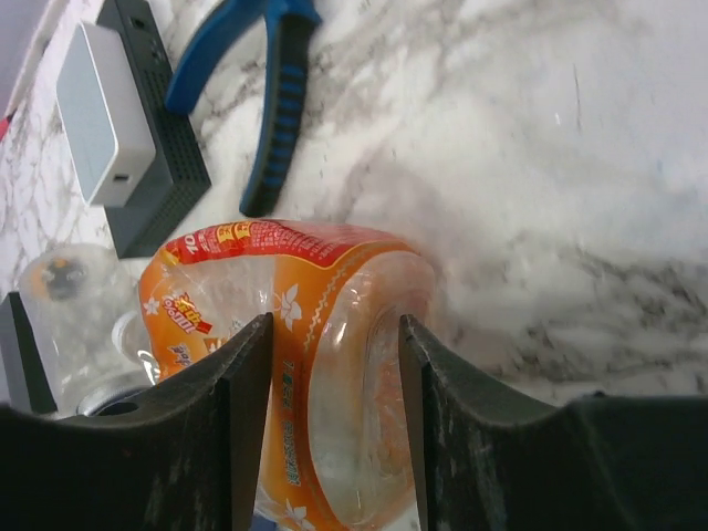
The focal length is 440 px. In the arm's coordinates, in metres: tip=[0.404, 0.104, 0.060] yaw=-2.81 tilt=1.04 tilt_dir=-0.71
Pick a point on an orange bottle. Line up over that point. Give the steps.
Orange bottle: pixel (333, 365)
Where the gripper would land: (340, 325)
Gap right in the image ≈ 0.010 m
Gap up in the image ≈ -0.010 m
Image right, in the arm's axes = (cos(yaw), sin(yaw)) = (cos(-2.81), sin(-2.81)) = (-0.946, -0.326)
Image up, in the arm's axes = (-sin(yaw), cos(yaw)) = (0.326, -0.946)
Move = gap right × image right + gap up × image up = 0.010 × (-0.946, -0.326) + (-0.010) × (0.326, -0.946) = (-0.013, 0.006) m
Goal = tip + move = (0.404, 0.104) + (-0.013, 0.006) = (0.391, 0.110) m
Length of the move = √((-0.013)² + 0.006²) = 0.014 m
Lined up before the move (within 0.02 m)? 0.014 < 0.02, so yes
